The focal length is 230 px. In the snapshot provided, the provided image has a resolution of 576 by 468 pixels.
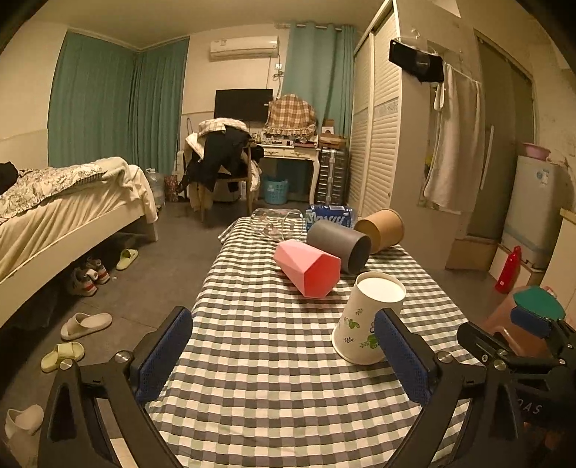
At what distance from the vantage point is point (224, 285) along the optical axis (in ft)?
1.033

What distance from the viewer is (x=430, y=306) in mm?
288

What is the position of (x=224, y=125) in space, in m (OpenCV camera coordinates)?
(-0.476, -0.830, 1.552)

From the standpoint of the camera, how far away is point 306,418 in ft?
0.464

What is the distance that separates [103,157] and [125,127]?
636mm

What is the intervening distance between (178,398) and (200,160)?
5.788ft

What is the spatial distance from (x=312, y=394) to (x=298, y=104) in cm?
278.8

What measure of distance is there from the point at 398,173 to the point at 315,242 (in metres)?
1.103

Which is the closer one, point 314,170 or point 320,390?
point 320,390

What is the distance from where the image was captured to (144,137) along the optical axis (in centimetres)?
272.9

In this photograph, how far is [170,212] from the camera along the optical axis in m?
2.215

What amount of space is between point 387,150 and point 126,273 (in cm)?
191.6

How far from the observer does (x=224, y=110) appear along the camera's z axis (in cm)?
249.6

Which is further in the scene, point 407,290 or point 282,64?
point 282,64

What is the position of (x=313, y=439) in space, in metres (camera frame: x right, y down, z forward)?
(0.022, 0.160, 0.123)

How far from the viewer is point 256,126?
2562mm

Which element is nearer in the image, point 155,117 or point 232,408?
point 232,408

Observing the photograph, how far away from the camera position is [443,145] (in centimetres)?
109.6

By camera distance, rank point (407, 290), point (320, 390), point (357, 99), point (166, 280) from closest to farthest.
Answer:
point (320, 390) < point (407, 290) < point (166, 280) < point (357, 99)

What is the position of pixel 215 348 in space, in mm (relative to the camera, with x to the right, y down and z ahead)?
(-76, 119, 207)

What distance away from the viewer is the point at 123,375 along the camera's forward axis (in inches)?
1.90

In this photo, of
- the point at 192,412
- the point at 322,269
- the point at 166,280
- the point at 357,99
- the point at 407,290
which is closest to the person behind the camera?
the point at 192,412

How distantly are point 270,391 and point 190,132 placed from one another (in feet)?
10.566
